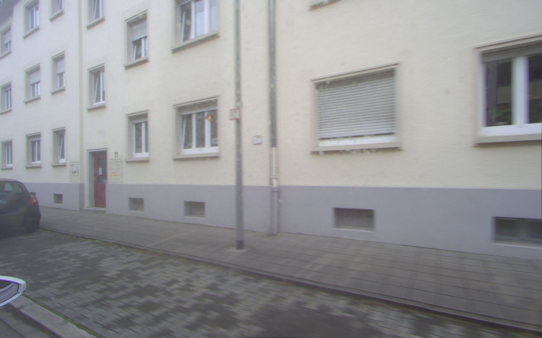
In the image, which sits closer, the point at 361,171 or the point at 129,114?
the point at 361,171

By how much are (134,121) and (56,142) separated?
225 inches

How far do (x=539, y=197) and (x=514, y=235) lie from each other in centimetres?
71

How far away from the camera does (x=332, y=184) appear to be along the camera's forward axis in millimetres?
5899

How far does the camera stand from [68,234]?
719 centimetres

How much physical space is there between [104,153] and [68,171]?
7.48 feet

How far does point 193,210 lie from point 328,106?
15.3 ft

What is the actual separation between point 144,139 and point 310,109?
5995 mm

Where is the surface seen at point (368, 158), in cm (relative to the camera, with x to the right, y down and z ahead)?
(194, -31, 551)

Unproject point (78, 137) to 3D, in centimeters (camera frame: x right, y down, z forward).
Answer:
(-774, -141, 1114)

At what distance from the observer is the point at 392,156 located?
5303 millimetres

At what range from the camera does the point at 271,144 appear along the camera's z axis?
258 inches

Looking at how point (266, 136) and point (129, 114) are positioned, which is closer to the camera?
point (266, 136)

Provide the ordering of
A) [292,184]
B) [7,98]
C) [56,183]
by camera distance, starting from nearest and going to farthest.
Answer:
[292,184] < [56,183] < [7,98]

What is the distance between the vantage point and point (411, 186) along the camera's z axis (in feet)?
16.8

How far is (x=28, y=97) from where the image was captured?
13.8m

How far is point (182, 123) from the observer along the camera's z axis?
27.5ft

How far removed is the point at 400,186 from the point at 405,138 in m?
0.88

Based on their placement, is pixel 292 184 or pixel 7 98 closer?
pixel 292 184

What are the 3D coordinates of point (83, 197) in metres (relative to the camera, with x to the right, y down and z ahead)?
(-7.47, 0.88, 11.03)

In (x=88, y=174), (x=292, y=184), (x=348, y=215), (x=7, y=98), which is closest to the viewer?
(x=348, y=215)

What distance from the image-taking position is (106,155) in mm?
10658

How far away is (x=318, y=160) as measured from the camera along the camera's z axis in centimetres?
606
